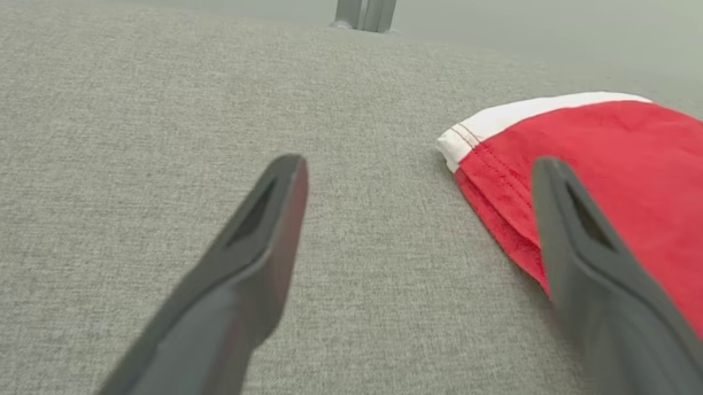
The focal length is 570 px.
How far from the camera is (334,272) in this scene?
24.1 cm

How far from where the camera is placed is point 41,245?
0.230 m

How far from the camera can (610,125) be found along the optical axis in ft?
0.938

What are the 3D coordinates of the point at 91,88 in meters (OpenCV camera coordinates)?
(-0.141, -0.060, 0.311)

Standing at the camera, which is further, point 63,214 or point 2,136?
point 2,136

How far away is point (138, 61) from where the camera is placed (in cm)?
34.3

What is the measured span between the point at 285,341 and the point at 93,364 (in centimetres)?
6.4

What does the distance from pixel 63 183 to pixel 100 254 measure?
0.153 feet

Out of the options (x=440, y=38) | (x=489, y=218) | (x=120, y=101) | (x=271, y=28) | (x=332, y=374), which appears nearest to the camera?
(x=332, y=374)

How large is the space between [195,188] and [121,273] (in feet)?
0.176

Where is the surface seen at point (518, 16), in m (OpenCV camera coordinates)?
(0.245, -0.266, 0.783)

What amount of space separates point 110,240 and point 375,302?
109 mm

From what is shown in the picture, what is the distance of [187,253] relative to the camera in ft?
0.777

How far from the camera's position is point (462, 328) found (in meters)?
0.230

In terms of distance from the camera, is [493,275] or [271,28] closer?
[493,275]

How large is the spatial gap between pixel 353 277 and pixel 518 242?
8.0 cm

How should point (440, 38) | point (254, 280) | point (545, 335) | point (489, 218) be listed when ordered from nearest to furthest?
point (254, 280), point (545, 335), point (489, 218), point (440, 38)

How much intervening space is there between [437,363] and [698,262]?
110 millimetres

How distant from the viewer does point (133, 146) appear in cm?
28.0

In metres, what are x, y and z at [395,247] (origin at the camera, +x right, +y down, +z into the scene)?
(0.020, 0.022, 0.255)

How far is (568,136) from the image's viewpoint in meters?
0.274

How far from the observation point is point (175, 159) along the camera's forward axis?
277 mm

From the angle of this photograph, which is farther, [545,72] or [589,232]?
[545,72]
